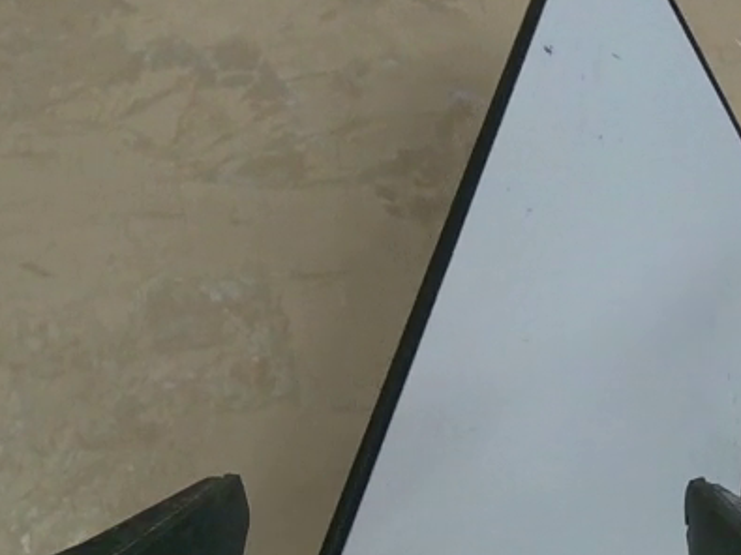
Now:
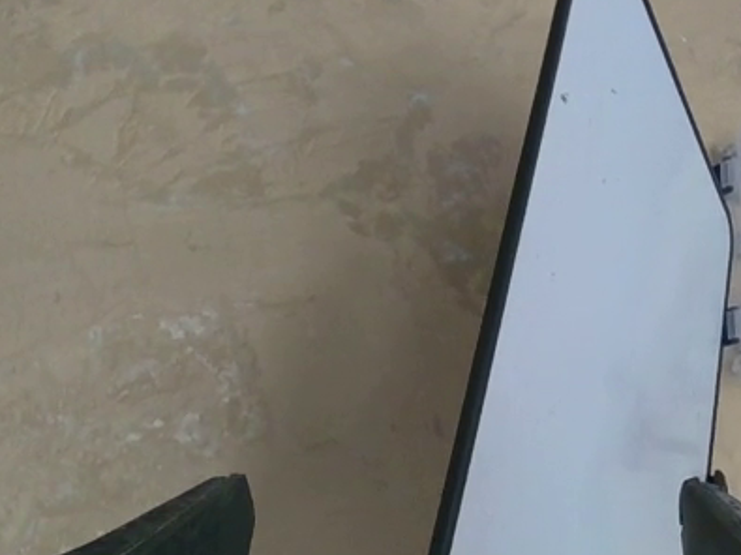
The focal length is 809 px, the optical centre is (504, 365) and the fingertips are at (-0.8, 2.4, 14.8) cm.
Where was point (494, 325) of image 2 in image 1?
[436, 279]
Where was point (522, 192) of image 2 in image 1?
[486, 138]
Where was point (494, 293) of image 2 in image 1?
[441, 246]
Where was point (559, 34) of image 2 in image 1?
out of view
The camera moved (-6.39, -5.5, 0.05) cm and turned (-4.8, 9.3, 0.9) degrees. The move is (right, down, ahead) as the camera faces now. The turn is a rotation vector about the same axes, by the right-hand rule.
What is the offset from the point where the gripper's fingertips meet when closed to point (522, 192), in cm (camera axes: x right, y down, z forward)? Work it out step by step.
Match in image 1: (486, 138)
Lens distortion: small
Corrected for the turn = (486, 138) rotated by (4.8, -9.3, -0.9) degrees = (346, 59)
Shift in x = 346 − 522 = -176 px
Pixels from centre = 346 − 504 = -158 px
Depth = (focal length × move right − pixels from centre × move ahead) ÷ shift = (809 × (-6.39) − (-158) × 0.05) ÷ (-176) = (-5169.51 − (-7.9)) ÷ (-176) = -5161.61 ÷ (-176) = 29.3 cm
Right of the camera = (x − centre x) × depth ÷ focal length = (522 − 504) × 29.3 ÷ 809 = 0.7 cm
Down from the camera = (y − centre y) × depth ÷ focal length = (192 − 365) × 29.3 ÷ 809 = -6.3 cm
From the fingertips = (right, down, depth) − fingertips = (0.7, -6.3, 29.3) − (-0.8, 2.4, 14.8) = (1.5, -8.7, 14.5) cm
If I closed now, would that point be between the fingertips? no
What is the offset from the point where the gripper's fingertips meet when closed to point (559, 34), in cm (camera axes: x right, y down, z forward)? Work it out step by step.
Match in image 1: out of view, so can't triangulate
Estimated depth ≈ 33.2 cm
Right of the camera = (x − centre x) × depth ÷ focal length = (559 − 504) × 33.2 ÷ 809 = 2.3 cm
Down from the camera = (y − centre y) × depth ÷ focal length = (34 − 365) × 33.2 ÷ 809 = -13.6 cm
From the fingertips = (right, down, depth) − fingertips = (2.3, -13.6, 33.2) − (-0.8, 2.4, 14.8) = (3.1, -16.0, 18.4) cm
If I closed now, would that point be between the fingertips? no
